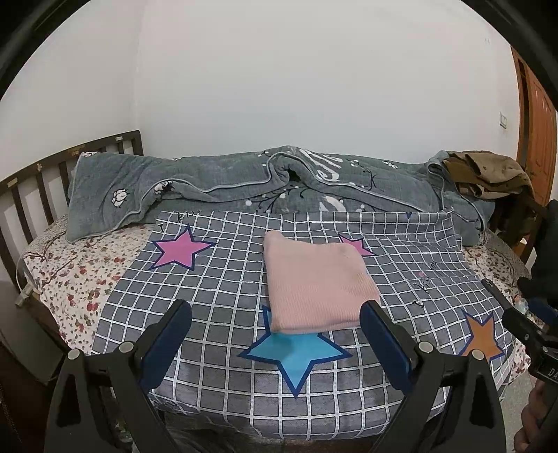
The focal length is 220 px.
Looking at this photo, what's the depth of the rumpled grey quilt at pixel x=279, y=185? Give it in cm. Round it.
67
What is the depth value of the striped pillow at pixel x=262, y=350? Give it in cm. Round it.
Can't see any striped pillow.
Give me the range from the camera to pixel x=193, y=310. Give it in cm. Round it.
36
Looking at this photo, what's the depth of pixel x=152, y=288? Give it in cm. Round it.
40
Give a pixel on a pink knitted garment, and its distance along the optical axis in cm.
x=316, y=284, 37 cm
